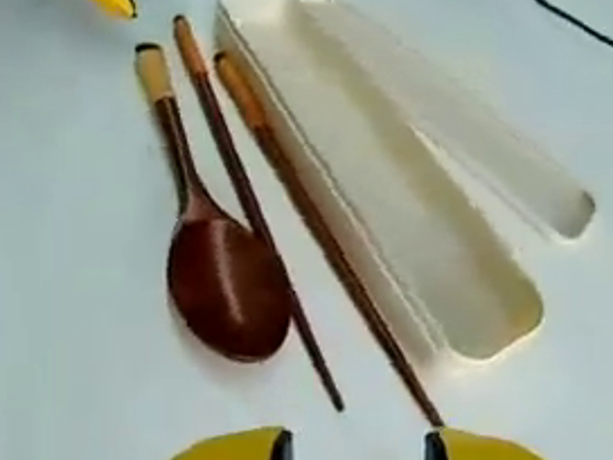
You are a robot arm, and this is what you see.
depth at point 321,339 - 165 mm.
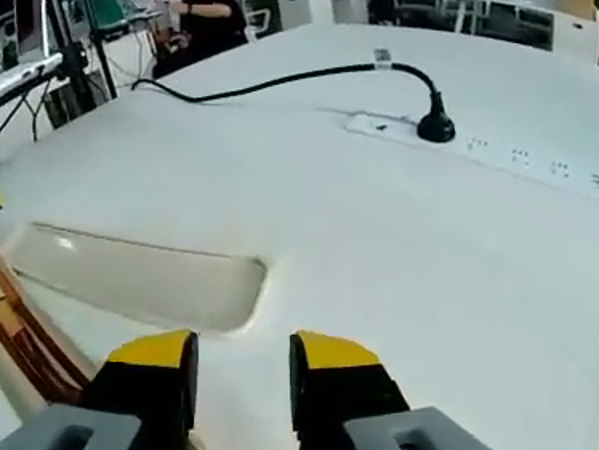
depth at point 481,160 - 252 mm.
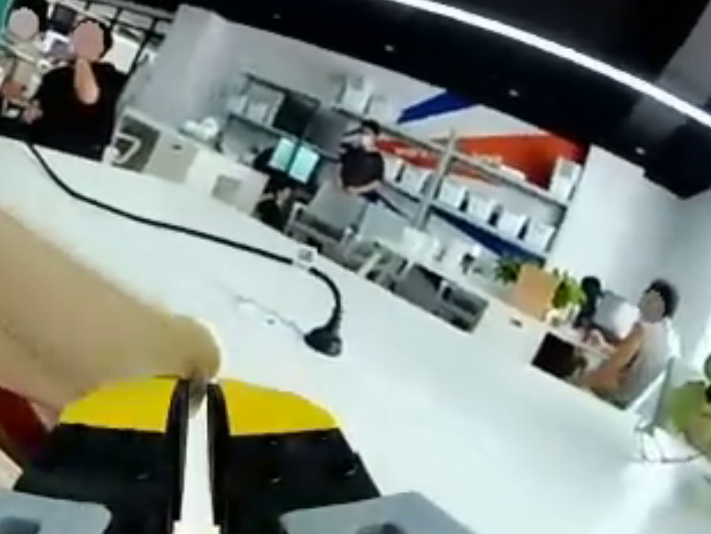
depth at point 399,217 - 4589 mm.
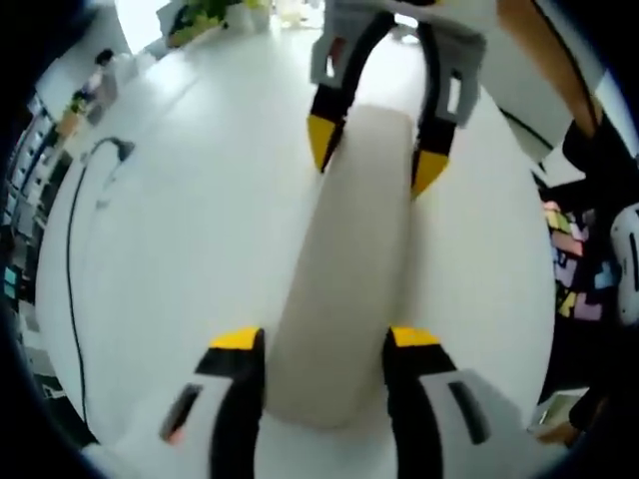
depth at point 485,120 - 205 mm.
